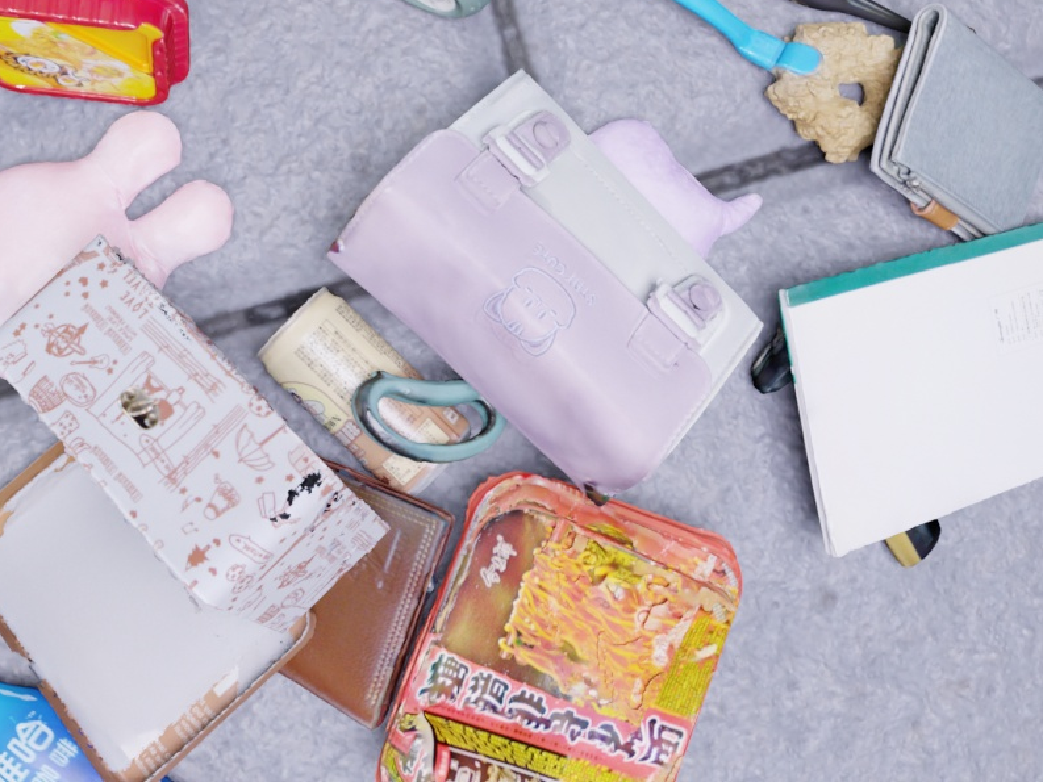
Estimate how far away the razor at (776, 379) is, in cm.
70.3
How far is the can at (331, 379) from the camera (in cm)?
66.7
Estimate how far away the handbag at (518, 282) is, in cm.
63.7
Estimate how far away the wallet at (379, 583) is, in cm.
64.8
